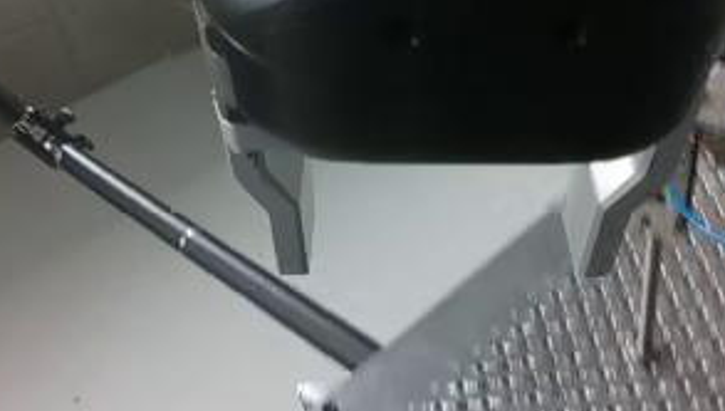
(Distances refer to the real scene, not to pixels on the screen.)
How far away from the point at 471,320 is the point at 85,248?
1.60 metres

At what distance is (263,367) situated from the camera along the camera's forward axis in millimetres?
1495

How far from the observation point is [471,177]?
1830mm

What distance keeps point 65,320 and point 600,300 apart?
1.47 metres

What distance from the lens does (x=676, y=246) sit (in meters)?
0.53

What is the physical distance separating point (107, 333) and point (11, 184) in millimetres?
809

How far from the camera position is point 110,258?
6.109 feet

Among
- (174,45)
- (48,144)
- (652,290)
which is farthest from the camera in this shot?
(174,45)

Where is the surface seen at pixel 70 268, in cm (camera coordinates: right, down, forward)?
(-70.9, 15.4, 185.7)

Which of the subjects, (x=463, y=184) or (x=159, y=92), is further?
(x=159, y=92)

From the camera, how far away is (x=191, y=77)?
8.295ft

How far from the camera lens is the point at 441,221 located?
5.641 ft

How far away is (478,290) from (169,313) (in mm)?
1259

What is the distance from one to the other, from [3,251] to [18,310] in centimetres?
26.8

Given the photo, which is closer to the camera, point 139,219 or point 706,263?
point 706,263

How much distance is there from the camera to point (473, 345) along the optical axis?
19.13 inches

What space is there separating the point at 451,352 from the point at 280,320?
0.531 feet

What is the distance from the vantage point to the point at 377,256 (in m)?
1.67

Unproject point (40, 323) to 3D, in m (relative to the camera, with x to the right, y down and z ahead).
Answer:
(-0.719, 0.263, 1.712)

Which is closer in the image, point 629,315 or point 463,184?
point 629,315

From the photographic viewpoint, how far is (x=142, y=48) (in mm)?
2183

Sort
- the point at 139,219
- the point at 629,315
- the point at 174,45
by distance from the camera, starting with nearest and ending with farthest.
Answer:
the point at 629,315, the point at 139,219, the point at 174,45

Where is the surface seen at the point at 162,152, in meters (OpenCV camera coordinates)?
(-0.568, -0.151, 2.158)
